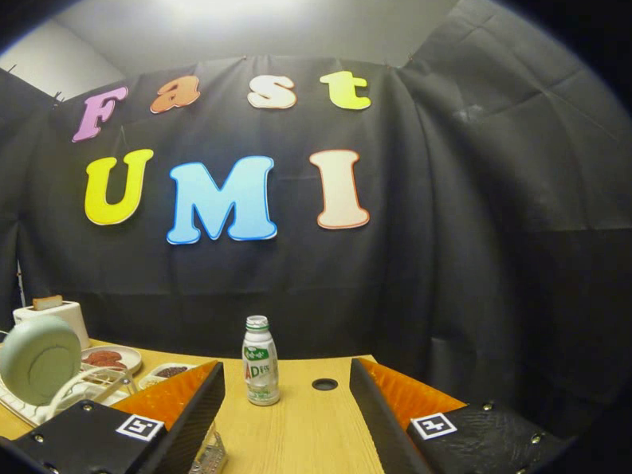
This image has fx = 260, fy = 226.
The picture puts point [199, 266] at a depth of 28.4 inches.
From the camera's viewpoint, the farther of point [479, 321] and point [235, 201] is point [235, 201].
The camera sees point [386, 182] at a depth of 31.9 inches.
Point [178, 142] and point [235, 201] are 13.6 inches apart.
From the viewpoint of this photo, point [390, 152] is 32.6 inches away.
